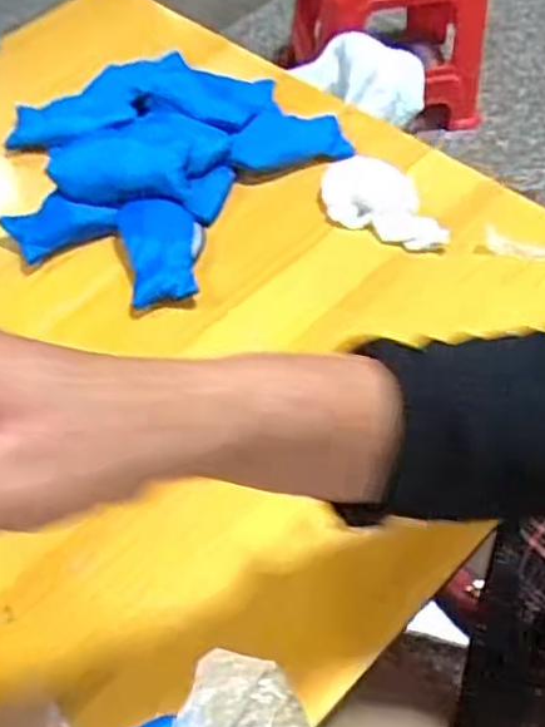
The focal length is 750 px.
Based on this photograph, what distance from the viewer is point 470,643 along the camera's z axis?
44.8 centimetres

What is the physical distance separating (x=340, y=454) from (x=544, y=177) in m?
1.189

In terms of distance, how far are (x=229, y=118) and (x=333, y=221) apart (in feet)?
0.387

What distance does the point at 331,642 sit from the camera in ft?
1.208

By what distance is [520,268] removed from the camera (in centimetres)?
50.9

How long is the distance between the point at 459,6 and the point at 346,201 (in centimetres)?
90.9

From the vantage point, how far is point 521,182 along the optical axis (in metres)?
1.344

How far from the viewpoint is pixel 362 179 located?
0.546 meters

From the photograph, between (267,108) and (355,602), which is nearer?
(355,602)

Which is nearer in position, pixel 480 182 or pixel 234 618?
pixel 234 618

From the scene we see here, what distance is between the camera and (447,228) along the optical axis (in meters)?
0.518

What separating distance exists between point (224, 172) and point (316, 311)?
0.448 ft

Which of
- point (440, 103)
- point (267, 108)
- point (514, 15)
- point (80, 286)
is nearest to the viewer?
point (80, 286)

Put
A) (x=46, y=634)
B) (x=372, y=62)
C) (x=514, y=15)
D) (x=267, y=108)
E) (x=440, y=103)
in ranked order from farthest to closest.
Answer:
(x=514, y=15)
(x=440, y=103)
(x=372, y=62)
(x=267, y=108)
(x=46, y=634)

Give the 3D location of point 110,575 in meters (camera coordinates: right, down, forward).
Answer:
(-0.085, 0.112, 0.381)

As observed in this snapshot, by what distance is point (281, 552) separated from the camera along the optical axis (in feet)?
1.269

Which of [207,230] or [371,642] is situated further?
[207,230]

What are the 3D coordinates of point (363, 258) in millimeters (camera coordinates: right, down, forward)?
(62, -70, 525)

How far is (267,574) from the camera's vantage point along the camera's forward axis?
38.4cm

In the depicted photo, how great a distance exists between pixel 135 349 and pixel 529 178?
1044 millimetres

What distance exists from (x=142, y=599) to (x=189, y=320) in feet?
0.621

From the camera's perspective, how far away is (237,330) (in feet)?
1.619

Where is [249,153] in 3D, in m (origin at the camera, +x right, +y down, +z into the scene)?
(-0.017, -0.150, 0.563)
